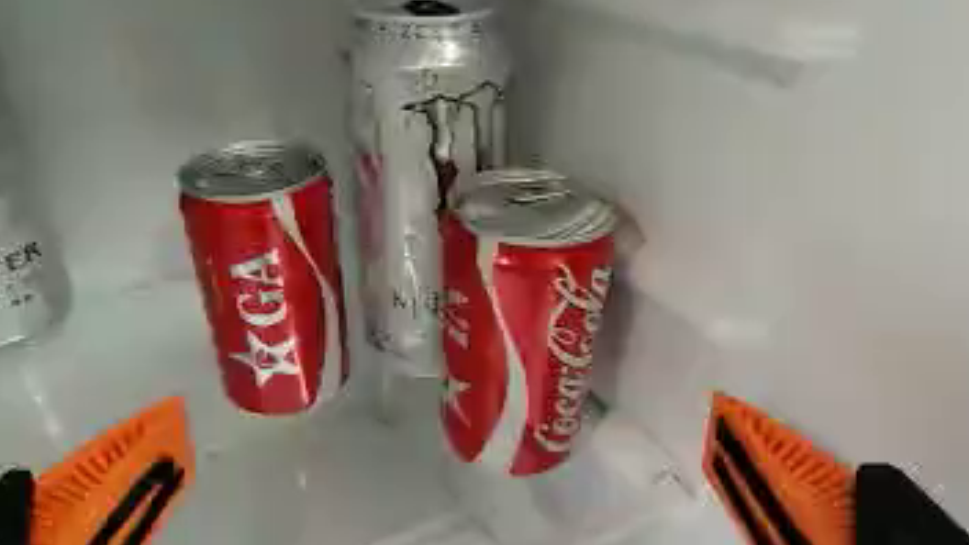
With 12 o'clock as straight ahead, which is closer to the direction of the red can near x=260, y=207 for a viewer at the camera looking where it looks: 9 o'clock or 3 o'clock? Format: JSON
Answer:
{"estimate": "9 o'clock"}
Along the image's horizontal, which way should someone push the red can near x=260, y=207 to move it toward the tall silver-and-red can near x=521, y=235, left or right? Format: JSON
Answer:
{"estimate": "right"}
